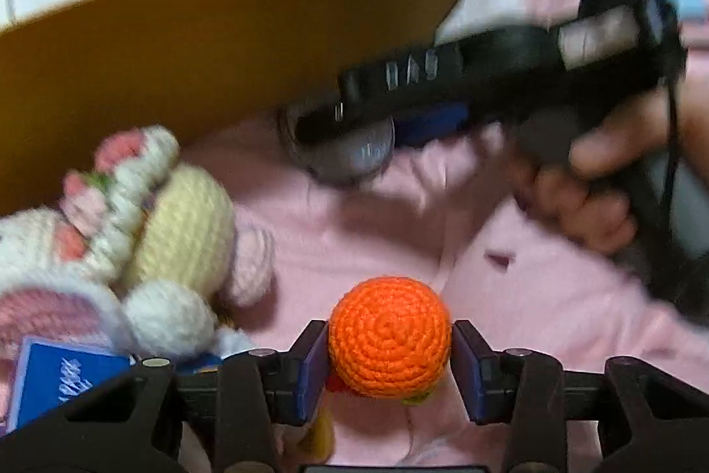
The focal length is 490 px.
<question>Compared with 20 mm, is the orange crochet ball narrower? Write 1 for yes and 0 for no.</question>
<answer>0</answer>
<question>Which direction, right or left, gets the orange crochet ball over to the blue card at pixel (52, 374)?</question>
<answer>left</answer>
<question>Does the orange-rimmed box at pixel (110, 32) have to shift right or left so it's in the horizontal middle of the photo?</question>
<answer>right</answer>
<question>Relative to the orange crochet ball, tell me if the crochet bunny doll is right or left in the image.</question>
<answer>left</answer>
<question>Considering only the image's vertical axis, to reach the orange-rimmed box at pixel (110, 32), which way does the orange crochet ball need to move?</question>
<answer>up</answer>
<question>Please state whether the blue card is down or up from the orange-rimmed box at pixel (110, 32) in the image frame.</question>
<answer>down</answer>
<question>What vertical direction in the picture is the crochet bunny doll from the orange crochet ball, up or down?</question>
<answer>up</answer>
